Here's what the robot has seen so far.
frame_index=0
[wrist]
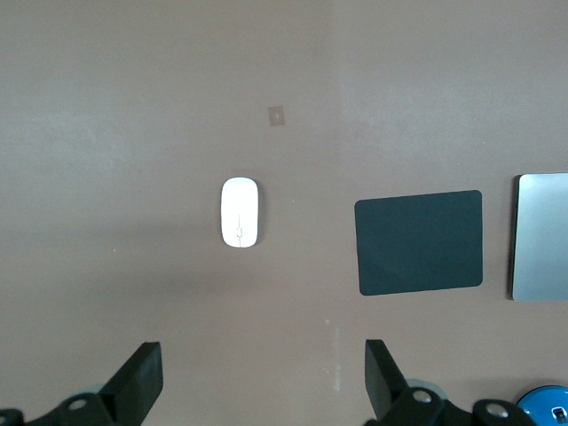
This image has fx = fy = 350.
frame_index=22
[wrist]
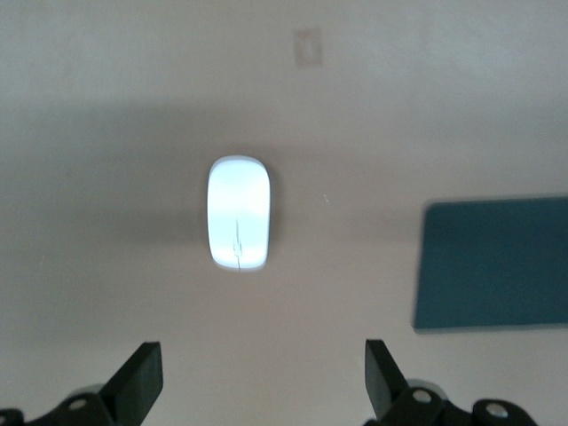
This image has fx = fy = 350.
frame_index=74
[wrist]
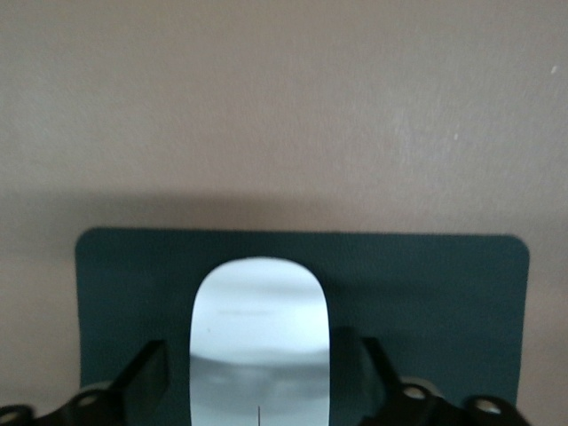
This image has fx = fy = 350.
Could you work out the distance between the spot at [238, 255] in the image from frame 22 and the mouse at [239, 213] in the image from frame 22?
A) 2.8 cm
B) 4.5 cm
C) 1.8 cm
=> B
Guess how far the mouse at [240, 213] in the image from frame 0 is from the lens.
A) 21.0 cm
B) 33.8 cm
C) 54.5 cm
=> C
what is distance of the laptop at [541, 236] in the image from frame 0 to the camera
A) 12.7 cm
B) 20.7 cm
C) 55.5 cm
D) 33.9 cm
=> C
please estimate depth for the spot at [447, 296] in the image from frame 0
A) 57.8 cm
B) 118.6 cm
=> A
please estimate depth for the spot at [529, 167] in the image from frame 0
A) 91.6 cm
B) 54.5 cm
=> B
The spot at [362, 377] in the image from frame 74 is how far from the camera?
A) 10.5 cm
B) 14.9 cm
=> B
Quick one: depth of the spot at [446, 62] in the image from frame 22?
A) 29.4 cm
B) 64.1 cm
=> A
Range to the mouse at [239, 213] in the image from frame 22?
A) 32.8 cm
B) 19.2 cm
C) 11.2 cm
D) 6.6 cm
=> A
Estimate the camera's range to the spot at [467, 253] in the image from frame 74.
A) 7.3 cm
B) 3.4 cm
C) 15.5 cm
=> C
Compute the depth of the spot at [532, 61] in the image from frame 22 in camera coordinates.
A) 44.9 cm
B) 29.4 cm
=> B
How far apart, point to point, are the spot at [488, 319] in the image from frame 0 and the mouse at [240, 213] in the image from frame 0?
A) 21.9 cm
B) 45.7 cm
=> B
